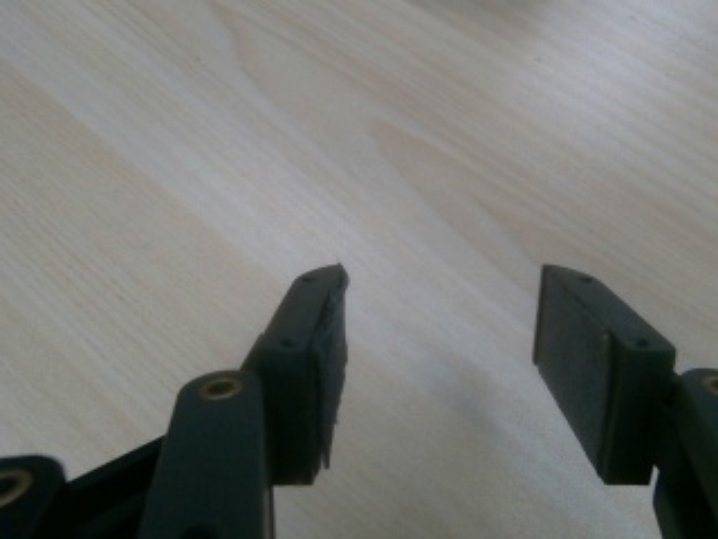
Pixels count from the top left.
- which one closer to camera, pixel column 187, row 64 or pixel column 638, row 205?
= pixel column 638, row 205
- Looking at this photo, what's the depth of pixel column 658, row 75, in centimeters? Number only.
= 18.0
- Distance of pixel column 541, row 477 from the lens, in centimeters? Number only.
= 13.0
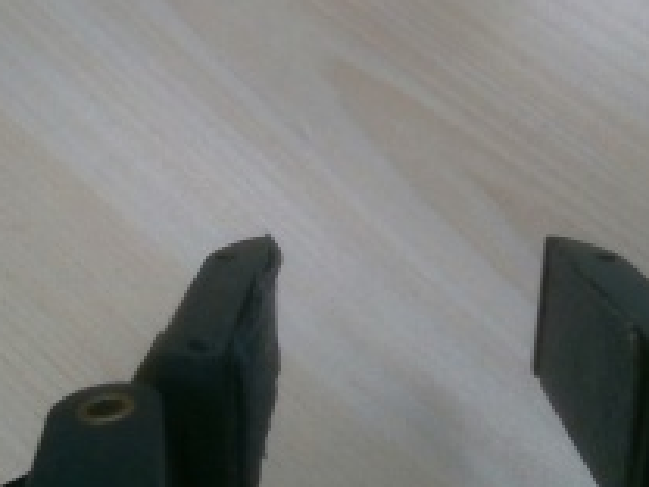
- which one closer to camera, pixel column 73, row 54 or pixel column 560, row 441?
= pixel column 560, row 441
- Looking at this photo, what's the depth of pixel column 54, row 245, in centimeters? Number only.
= 15.7
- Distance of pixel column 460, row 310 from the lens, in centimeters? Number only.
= 15.4
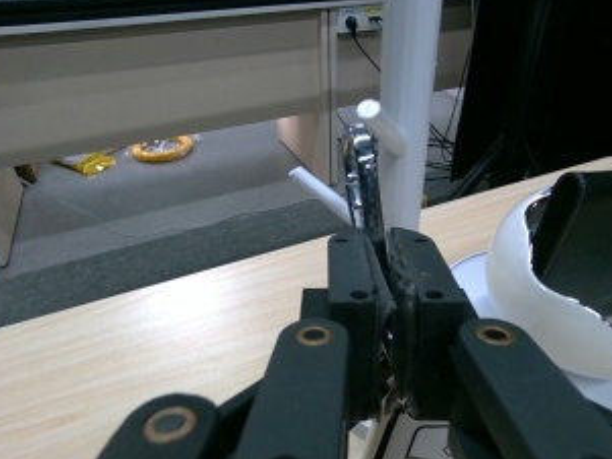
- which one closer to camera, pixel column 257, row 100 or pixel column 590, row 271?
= pixel column 590, row 271
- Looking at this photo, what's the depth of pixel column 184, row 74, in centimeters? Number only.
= 144.1
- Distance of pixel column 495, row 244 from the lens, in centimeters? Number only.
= 29.1
